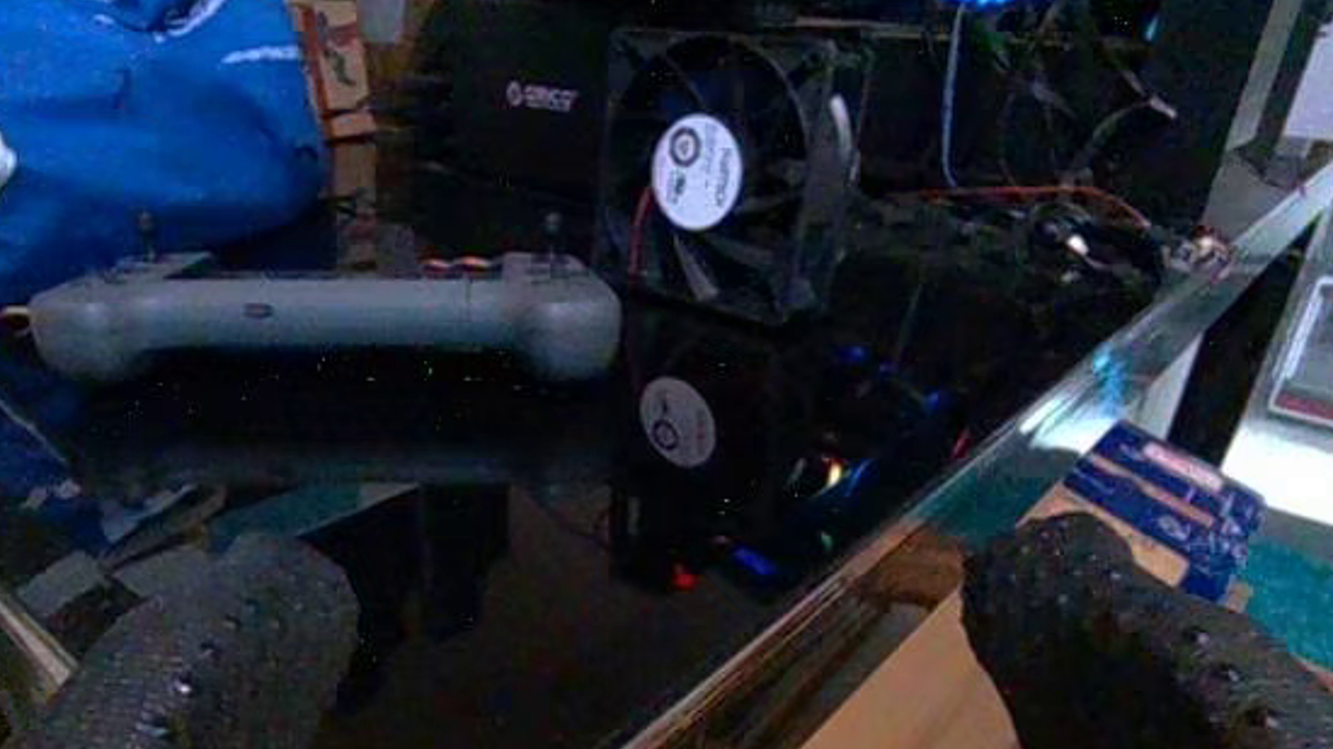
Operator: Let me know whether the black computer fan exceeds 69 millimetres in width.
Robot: Yes
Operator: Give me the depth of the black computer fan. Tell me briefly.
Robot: The camera sees the black computer fan at a depth of 421 millimetres.
